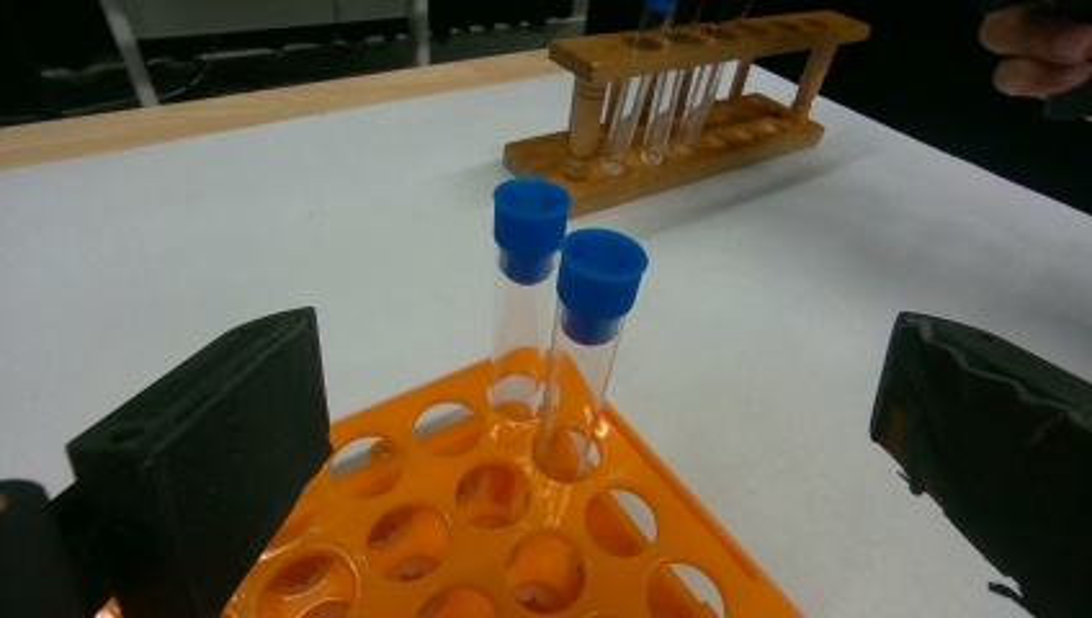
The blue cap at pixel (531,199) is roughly 1.4cm across.
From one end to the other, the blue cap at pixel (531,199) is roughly 2.2cm.
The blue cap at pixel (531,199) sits 11.8cm from the camera.
